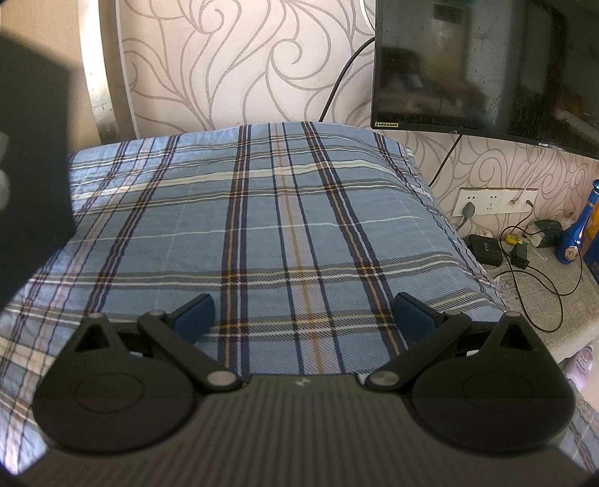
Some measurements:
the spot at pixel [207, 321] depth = 12 centimetres.
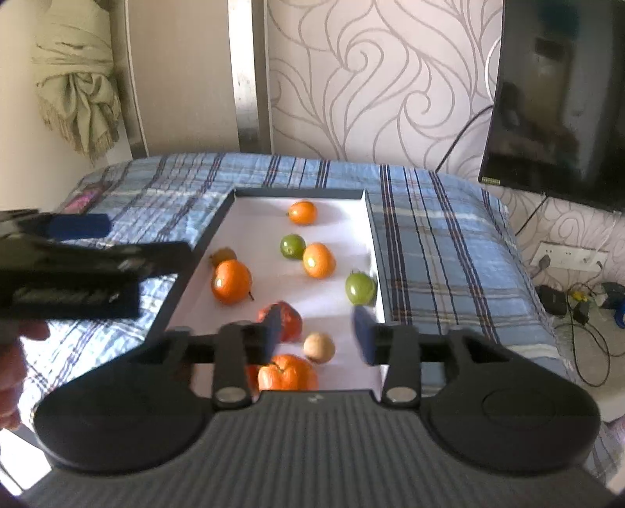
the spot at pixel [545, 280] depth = 70 centimetres.
